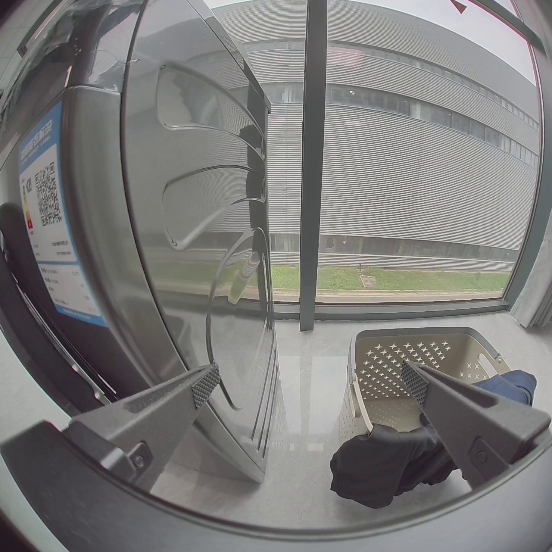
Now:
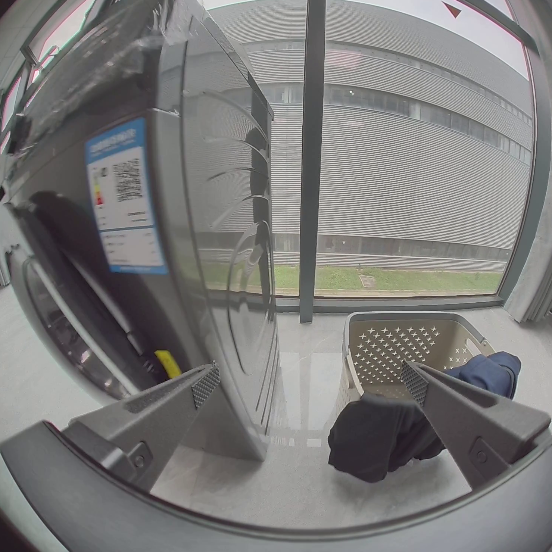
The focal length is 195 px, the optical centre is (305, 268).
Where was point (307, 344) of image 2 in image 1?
[308, 354]
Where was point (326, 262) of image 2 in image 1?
[327, 262]
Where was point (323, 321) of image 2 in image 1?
[325, 329]
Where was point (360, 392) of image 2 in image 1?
[368, 426]
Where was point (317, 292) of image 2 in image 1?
[318, 295]
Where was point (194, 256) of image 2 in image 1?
[150, 296]
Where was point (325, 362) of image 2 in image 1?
[327, 374]
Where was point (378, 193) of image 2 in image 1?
[383, 194]
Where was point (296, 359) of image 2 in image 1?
[296, 372]
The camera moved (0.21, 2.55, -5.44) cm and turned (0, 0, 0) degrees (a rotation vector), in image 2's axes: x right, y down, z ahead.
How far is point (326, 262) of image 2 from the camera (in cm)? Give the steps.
Match in image 1: (327, 262)
Lens distortion: small
Without the rotation = (327, 262) rotated by (0, 0, 0) degrees = (327, 262)
Shift in x = 327 − 326 = 1 px, too small to triangulate
Depth by eye ≈ 100.1 cm
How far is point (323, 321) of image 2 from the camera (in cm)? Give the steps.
Match in image 1: (325, 329)
Lens distortion: small
Without the rotation = (325, 329) rotated by (0, 0, 0) degrees = (325, 329)
Shift in y = 329 − 321 = 8 px, too small to triangulate
Depth by eye ≈ 97.5 cm
